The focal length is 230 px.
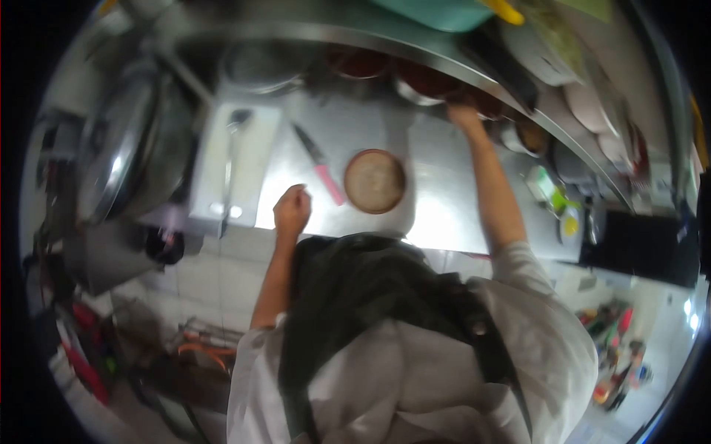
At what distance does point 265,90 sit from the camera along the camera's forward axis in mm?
488

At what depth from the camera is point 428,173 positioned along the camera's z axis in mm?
1666

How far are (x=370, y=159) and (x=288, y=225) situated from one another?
0.867ft

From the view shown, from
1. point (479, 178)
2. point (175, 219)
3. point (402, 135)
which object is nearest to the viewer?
point (479, 178)

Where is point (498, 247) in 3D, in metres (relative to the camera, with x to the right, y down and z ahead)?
(0.229, 0.040, 0.354)

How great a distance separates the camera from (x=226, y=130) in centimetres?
47.0

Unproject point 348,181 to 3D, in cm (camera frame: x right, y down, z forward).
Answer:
(-5.0, -11.0, 57.3)

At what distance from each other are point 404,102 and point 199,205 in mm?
679

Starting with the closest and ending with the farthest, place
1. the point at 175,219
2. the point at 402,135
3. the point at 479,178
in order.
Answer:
the point at 479,178 < the point at 402,135 < the point at 175,219

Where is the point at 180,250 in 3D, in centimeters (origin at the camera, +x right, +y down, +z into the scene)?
(-116.3, 16.2, 104.2)

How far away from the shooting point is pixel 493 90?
28.2 centimetres

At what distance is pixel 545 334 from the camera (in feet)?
0.498

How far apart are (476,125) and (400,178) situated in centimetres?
25.6

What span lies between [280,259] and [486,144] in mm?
503

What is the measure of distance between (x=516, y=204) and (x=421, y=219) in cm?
155.5

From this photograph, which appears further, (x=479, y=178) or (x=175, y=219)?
(x=175, y=219)

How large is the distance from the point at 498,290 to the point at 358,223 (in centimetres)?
43.2

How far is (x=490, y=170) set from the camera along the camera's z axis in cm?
38.7

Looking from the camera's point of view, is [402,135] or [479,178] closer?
[479,178]

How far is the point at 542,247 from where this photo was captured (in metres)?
0.841

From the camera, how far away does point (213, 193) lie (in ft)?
1.669

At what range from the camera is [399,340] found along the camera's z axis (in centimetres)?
19.8
